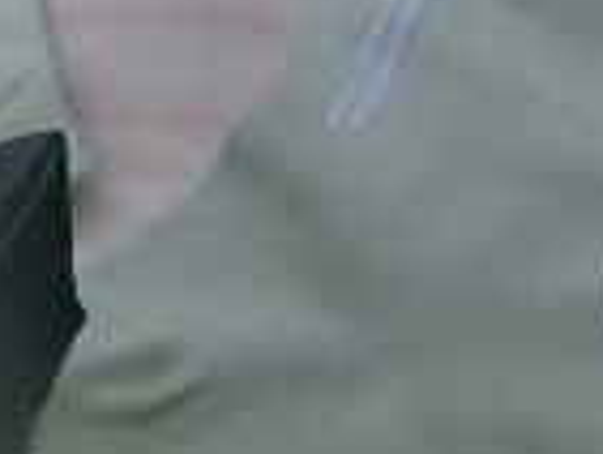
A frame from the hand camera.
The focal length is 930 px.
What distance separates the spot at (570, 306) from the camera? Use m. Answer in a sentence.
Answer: From the lens, the spot at (570, 306) is about 0.147 m away.
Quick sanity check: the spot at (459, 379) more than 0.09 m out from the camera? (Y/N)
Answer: Y
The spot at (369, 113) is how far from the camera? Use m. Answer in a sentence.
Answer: The depth of the spot at (369, 113) is 0.161 m.
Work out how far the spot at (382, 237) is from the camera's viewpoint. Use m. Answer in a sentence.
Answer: The camera is separated from the spot at (382, 237) by 0.151 m.
